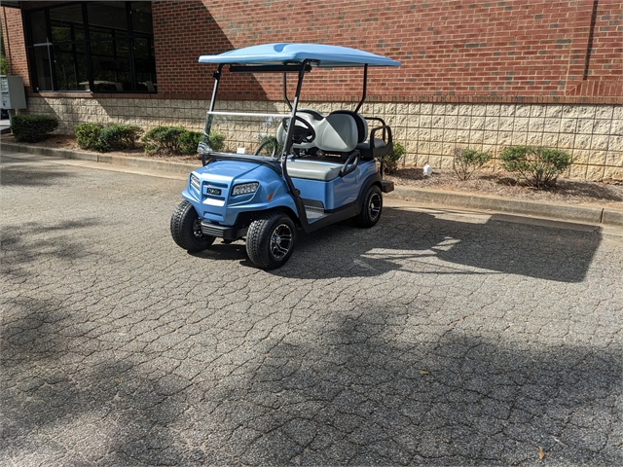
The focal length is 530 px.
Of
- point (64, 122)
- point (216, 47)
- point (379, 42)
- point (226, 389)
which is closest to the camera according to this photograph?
point (226, 389)

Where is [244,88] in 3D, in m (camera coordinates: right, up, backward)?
(-1.41, 3.08, -11.12)

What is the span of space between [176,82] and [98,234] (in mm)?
7289

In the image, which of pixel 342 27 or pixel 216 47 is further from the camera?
pixel 216 47

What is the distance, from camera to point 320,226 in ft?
17.9

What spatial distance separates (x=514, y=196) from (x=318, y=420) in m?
5.76

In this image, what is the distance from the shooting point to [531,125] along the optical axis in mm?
8312

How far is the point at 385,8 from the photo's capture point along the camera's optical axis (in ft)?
30.4

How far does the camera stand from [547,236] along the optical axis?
236 inches

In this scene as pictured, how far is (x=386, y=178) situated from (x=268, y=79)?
12.2 ft

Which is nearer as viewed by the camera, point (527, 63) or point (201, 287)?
point (201, 287)

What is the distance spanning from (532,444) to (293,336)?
161cm

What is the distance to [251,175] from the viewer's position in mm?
4770

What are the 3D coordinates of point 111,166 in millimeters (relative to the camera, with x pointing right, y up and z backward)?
(-4183, 1394, -10984)

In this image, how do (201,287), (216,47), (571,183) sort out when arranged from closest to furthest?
1. (201,287)
2. (571,183)
3. (216,47)

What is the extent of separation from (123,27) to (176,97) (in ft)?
9.70

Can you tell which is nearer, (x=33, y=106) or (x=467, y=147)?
(x=467, y=147)

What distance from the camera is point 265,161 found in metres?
5.04

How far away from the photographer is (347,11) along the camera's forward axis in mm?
9664

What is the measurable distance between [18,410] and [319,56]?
3638 mm

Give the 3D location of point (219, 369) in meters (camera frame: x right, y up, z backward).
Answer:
(-0.55, -0.82, -3.16)

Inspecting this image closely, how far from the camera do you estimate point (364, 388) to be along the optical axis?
2.97 metres

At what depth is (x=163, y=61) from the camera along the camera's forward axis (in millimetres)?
12305
